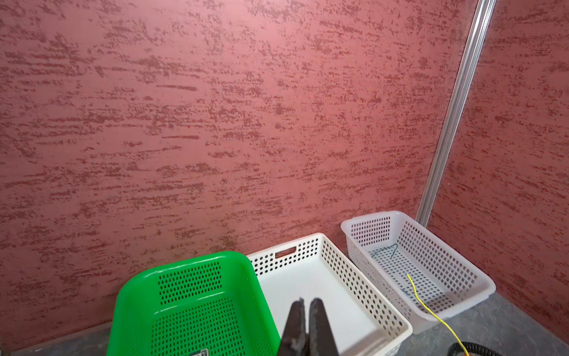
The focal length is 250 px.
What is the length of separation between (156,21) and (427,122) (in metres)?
0.772

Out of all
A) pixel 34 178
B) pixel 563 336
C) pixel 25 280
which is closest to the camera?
pixel 34 178

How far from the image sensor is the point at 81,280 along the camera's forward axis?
1.795 feet

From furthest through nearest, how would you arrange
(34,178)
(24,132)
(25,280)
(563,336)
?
(563,336)
(25,280)
(34,178)
(24,132)

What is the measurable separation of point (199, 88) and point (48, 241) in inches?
14.74

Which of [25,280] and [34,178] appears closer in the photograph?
[34,178]

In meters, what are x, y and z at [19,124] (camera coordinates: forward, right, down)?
(0.414, -0.398, -0.076)

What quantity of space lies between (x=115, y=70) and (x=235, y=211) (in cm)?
34.4

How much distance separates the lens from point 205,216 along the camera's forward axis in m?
0.593

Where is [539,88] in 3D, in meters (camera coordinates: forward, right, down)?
(0.600, 0.682, -0.223)

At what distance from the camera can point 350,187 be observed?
0.745m

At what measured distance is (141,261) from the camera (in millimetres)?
580

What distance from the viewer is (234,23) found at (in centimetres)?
45.5

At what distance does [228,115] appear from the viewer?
0.518m

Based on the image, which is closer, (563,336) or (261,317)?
(261,317)

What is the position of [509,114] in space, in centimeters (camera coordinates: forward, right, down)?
(66.7, 65.9, -17.3)

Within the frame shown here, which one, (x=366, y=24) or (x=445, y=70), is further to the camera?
(x=445, y=70)

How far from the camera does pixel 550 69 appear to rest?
1.885ft

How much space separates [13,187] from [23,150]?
64mm

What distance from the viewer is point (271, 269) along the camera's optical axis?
0.704 m

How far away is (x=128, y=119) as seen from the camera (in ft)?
1.508

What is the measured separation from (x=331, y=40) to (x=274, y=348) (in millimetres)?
580

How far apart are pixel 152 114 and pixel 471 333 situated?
84.0 centimetres
